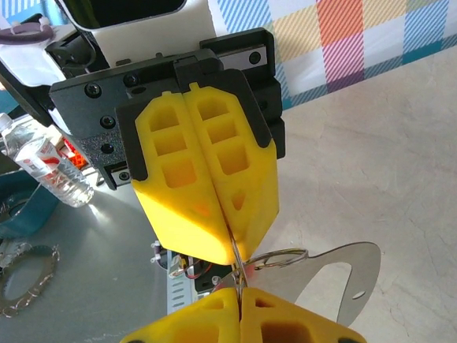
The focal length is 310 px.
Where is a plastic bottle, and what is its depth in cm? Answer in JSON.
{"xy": [29, 147], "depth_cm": 57.5}
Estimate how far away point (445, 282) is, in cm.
35.7
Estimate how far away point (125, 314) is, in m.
0.47
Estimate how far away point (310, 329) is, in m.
0.07
